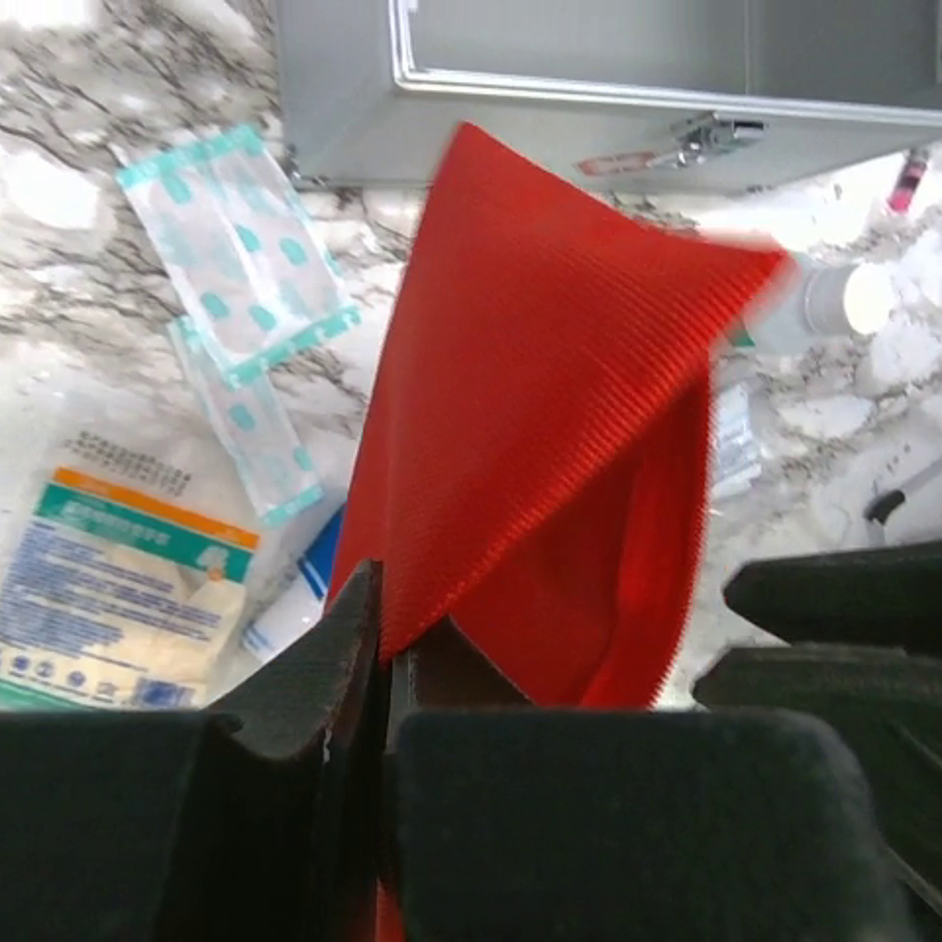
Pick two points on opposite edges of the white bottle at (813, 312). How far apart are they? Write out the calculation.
Physical size ≈ 3.4 cm
Edge pixels: (813, 261), (813, 342)
Size in the image = 342 - 261 = 81 px
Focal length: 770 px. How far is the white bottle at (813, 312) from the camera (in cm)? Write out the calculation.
Depth = focal length · physical size / size in the image = 770 · 3.4 / 81 = 32.3 cm
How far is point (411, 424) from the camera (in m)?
0.12
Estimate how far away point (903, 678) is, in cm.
14.1
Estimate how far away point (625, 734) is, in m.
0.03
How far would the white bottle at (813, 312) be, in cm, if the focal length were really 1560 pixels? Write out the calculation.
Depth = focal length · physical size / size in the image = 1560 · 3.4 / 81 = 65.5 cm
